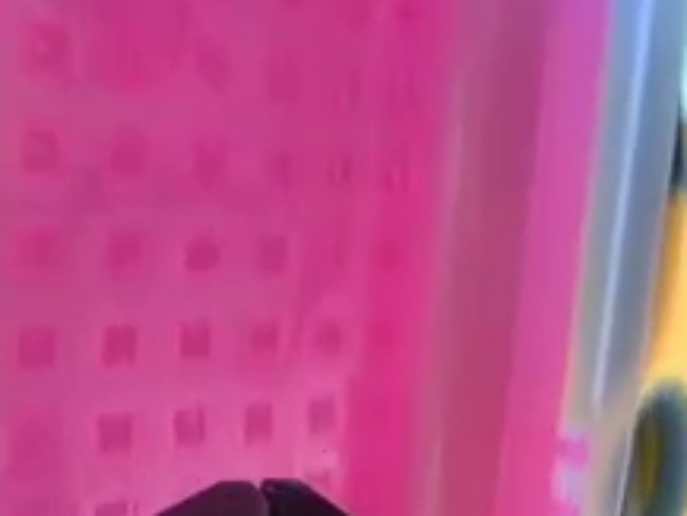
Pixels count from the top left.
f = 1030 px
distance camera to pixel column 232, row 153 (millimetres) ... 210
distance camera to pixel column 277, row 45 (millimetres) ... 214
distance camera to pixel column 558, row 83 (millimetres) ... 268
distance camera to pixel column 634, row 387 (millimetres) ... 302
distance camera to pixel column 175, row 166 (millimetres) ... 202
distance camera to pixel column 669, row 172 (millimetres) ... 298
